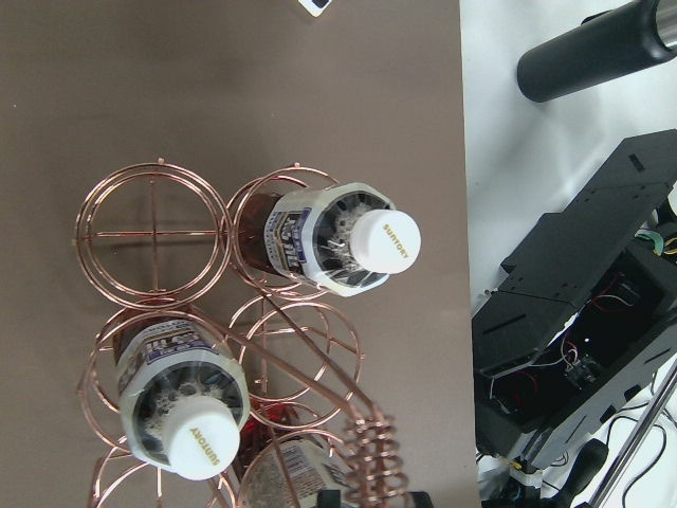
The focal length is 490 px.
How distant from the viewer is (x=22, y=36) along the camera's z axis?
1.194 feet

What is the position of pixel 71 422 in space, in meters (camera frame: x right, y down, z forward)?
(-0.212, 0.132, 0.389)

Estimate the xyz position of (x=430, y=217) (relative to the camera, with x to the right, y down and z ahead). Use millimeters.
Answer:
(91, -39, 492)

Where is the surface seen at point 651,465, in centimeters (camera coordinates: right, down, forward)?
(49.4, 32.9, 77.4)

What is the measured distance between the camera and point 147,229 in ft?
1.319

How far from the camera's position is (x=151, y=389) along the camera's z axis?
0.242 meters

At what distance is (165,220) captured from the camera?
40.7 centimetres

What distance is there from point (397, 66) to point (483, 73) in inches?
8.09

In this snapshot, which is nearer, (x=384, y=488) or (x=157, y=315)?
(x=384, y=488)

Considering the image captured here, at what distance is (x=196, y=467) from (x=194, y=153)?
27.2cm

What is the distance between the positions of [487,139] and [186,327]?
478 millimetres

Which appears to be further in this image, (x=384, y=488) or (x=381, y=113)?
(x=381, y=113)

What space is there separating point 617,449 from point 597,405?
30.0 centimetres

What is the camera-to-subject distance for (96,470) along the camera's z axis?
0.397 metres

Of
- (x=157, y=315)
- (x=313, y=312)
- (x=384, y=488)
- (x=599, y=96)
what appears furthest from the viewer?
(x=599, y=96)

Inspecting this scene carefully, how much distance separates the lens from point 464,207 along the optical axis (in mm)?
506

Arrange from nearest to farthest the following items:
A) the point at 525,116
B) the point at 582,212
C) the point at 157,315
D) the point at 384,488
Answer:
1. the point at 384,488
2. the point at 157,315
3. the point at 582,212
4. the point at 525,116

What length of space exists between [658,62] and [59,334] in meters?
0.611

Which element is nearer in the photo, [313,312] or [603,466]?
[313,312]

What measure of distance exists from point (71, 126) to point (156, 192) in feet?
0.255

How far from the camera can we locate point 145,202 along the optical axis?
40.1 cm

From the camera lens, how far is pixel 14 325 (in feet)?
1.220

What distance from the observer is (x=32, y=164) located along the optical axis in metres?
0.371
